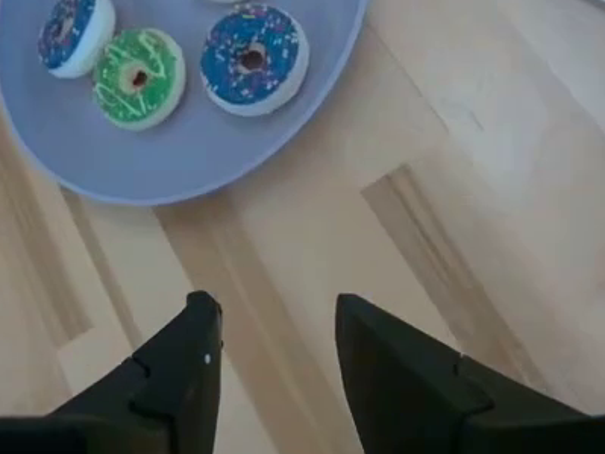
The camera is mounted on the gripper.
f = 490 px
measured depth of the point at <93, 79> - 24.2cm
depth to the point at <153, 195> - 21.2cm
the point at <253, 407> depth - 21.7cm
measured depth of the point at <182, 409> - 6.3cm
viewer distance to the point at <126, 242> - 23.9cm
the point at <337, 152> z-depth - 22.0cm
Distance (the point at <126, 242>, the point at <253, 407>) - 10.0cm
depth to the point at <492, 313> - 20.0cm
